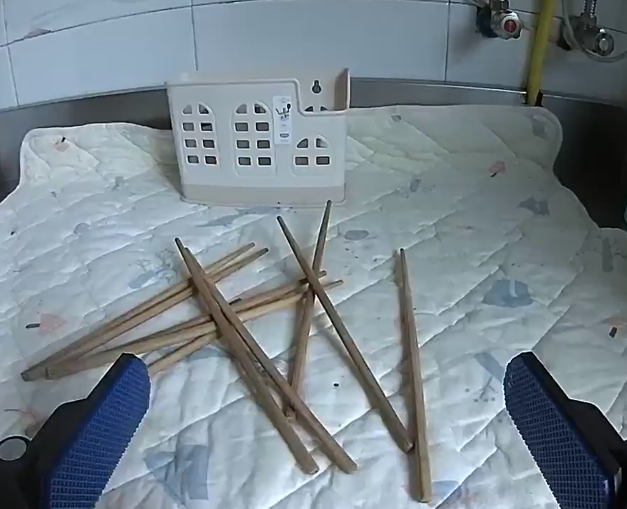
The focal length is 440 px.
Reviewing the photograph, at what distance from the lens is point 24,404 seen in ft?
0.823

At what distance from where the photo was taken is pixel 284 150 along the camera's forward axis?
44.8 cm

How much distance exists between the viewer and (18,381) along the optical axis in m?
0.267

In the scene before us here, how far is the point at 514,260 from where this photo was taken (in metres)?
0.376

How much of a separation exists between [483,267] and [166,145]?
422 millimetres

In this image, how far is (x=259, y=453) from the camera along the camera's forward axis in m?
0.235

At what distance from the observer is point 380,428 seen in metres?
0.247

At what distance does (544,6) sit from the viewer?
1.426 feet

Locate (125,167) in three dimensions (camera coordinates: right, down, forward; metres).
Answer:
(-0.265, -0.120, 0.568)

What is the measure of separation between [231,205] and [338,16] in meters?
0.272

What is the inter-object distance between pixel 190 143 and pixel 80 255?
169mm

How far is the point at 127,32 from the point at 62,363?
0.451 m

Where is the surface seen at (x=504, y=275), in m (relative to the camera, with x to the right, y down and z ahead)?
(0.168, 0.019, 0.360)

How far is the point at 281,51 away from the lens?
521 mm

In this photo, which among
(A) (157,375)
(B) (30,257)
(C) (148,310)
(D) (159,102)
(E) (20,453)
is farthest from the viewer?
(D) (159,102)

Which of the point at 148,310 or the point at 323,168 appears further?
the point at 323,168

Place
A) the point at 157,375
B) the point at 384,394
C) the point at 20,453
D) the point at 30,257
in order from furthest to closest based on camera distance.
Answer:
the point at 30,257
the point at 157,375
the point at 384,394
the point at 20,453

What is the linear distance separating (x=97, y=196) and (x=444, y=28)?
0.495 m

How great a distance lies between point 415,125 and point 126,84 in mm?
405

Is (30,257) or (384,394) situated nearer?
(384,394)

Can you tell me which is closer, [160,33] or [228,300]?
[228,300]

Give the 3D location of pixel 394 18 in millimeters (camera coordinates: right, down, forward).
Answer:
(101, -295, 487)

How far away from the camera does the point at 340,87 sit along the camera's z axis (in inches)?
17.77
